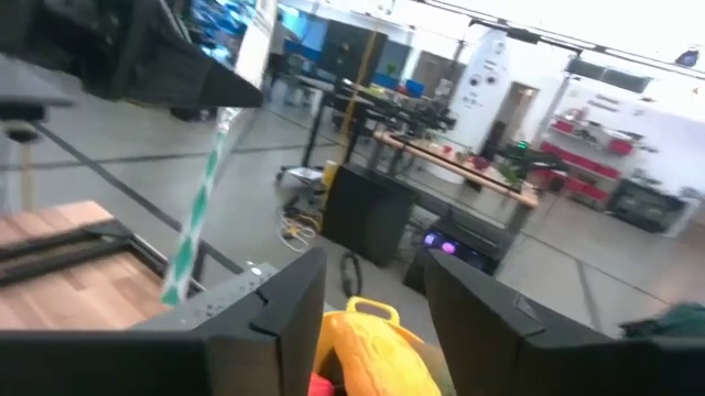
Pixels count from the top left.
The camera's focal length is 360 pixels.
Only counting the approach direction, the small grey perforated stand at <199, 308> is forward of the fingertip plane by 8 in.
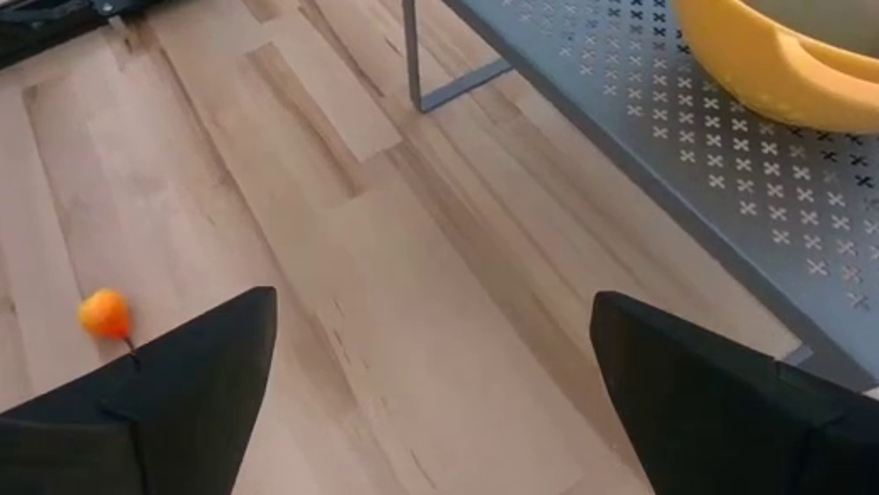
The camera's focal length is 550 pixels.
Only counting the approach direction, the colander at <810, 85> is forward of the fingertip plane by 3 in.
